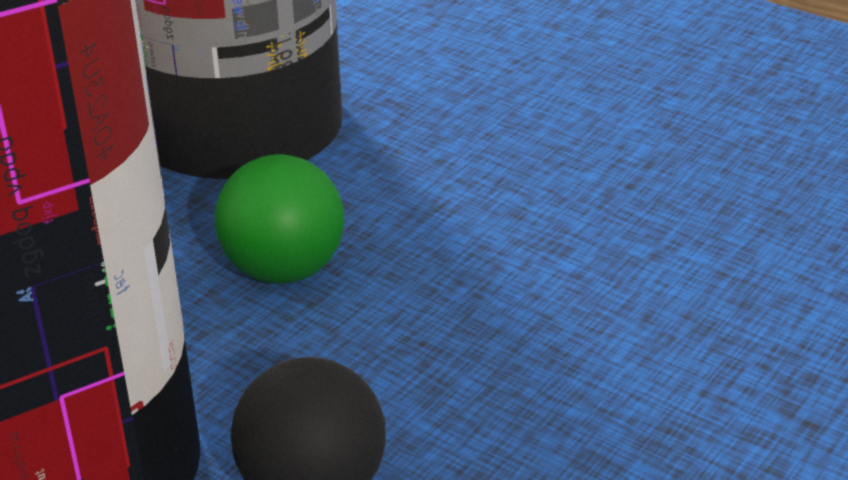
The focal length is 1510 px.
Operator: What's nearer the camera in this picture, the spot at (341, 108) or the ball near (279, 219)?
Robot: The ball near (279, 219).
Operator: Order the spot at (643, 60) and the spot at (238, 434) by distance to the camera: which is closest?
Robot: The spot at (238, 434).
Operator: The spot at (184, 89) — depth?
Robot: Approximately 0.502 m.
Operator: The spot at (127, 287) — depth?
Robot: Approximately 0.348 m.
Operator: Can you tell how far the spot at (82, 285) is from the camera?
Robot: Approximately 0.240 m.
